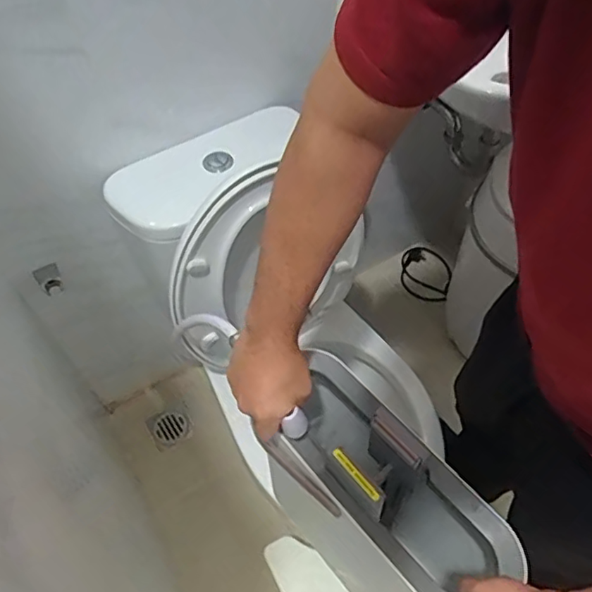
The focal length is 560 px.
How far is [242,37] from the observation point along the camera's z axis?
3.164ft

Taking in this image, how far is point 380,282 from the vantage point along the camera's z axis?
1.55m

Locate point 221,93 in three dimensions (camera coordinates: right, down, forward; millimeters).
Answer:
(-131, -356, 993)

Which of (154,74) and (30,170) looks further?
(154,74)

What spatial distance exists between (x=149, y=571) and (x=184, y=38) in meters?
1.05

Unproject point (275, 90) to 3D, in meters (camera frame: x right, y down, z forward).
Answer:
(-0.037, -0.375, 1.030)

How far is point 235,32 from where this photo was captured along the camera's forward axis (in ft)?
3.12

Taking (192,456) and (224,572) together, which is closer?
(224,572)

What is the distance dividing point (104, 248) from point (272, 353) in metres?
0.56

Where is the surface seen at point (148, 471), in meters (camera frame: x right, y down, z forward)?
(-0.337, 0.401, 1.288)

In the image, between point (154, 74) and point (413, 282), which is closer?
point (154, 74)

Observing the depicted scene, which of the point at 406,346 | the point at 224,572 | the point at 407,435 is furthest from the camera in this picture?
the point at 406,346

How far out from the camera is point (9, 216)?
0.84 m

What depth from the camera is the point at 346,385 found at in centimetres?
71.5

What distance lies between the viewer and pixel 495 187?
1016 millimetres

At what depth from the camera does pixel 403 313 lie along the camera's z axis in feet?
5.02

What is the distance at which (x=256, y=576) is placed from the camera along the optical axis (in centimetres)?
120.9

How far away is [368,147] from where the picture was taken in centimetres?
46.1

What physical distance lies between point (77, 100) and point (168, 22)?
18.8 centimetres

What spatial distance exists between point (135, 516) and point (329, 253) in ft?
3.17

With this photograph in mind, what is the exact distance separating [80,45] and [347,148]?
50.6cm

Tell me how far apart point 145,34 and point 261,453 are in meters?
0.69

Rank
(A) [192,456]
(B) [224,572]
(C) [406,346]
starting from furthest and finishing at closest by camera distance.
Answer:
(C) [406,346] → (A) [192,456] → (B) [224,572]
